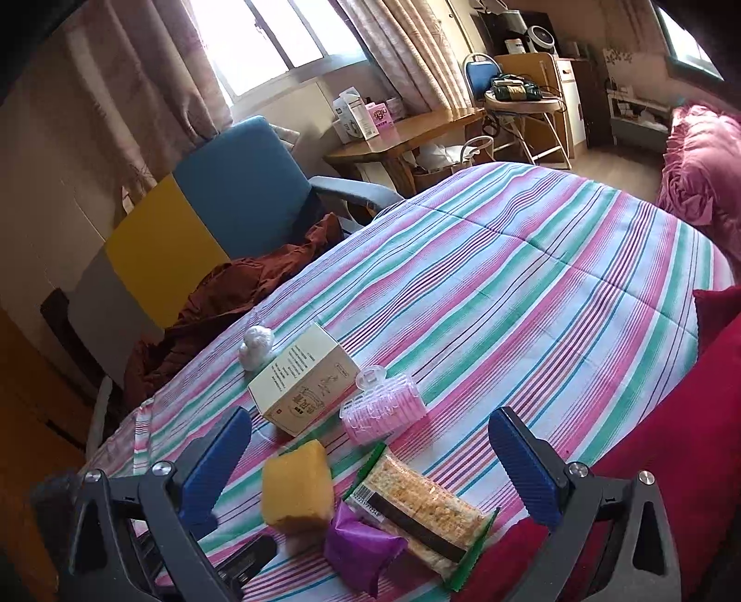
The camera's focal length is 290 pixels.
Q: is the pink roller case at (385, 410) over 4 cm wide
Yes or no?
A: yes
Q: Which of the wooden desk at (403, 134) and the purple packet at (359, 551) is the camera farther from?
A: The wooden desk.
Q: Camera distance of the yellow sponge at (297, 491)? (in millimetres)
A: The yellow sponge at (297, 491) sits about 187 mm away.
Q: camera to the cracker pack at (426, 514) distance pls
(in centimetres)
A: Estimated at 15.3 cm.
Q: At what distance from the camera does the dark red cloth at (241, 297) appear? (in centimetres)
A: 55.4 cm or so.
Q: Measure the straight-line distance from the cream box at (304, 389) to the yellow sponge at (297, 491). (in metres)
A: About 0.092 m, straight-line.
